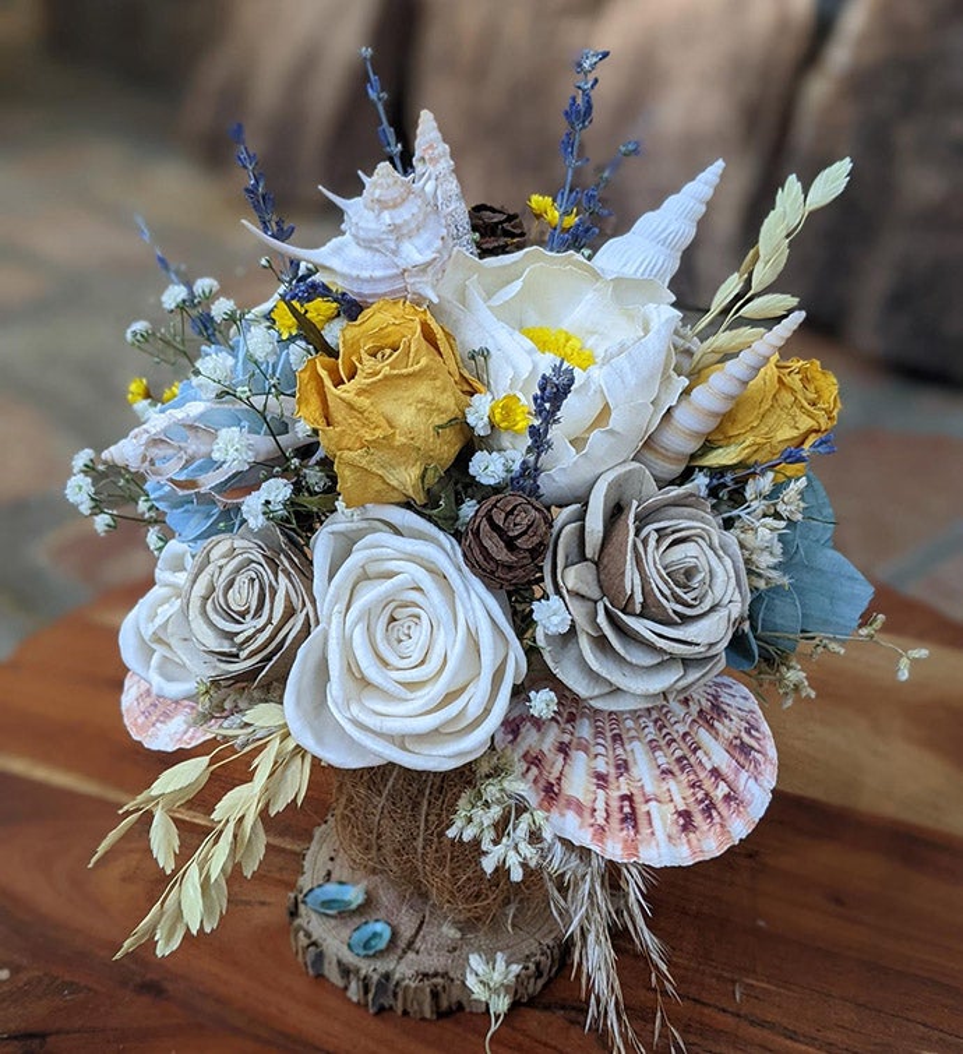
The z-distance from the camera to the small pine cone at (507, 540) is 38.8 centimetres.
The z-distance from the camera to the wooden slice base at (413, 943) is 47.0 centimetres.
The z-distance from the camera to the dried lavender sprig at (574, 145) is 44.3 centimetres.
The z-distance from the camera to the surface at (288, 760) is 42.0 centimetres.
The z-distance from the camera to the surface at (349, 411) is 38.7 centimetres.
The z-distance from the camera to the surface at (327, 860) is 49.6 centimetres.
